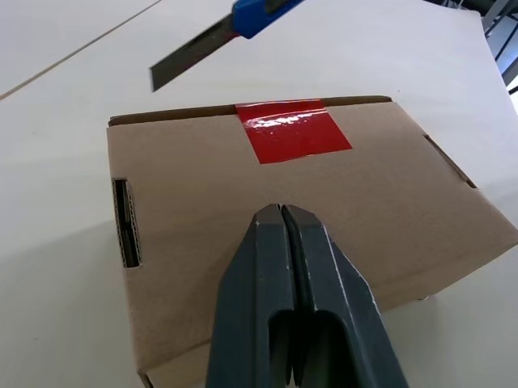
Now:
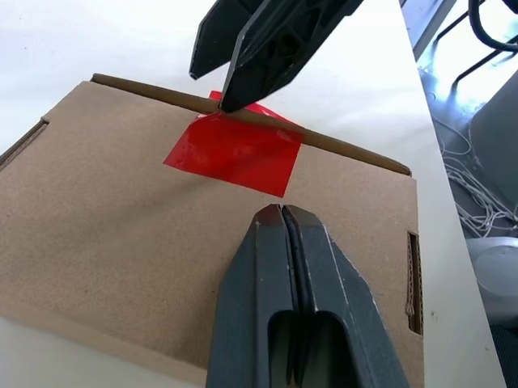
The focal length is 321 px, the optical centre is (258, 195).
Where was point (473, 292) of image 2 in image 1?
out of view
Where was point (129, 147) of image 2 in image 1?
hidden
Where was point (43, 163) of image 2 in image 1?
hidden
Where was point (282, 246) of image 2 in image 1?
on the gripper
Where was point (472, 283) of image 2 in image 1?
out of view
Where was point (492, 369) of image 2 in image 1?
out of view
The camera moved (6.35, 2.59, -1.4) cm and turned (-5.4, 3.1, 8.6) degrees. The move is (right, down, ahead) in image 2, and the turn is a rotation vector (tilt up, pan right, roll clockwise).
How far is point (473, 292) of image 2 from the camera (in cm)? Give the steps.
Match in image 1: out of view, so can't triangulate
Estimated depth ≈ 15.2 cm
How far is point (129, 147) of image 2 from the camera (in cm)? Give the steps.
Match in image 1: hidden, so can't triangulate
Estimated depth ≈ 11.8 cm
